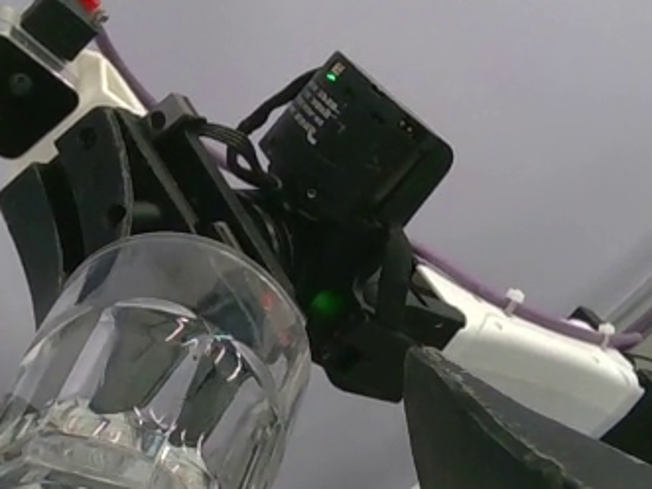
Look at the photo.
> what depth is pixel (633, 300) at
About 852 mm.
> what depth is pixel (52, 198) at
About 240 mm.
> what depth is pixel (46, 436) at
About 114 mm.
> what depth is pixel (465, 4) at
About 690 mm.
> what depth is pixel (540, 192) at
About 785 mm.
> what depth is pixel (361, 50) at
About 690 mm.
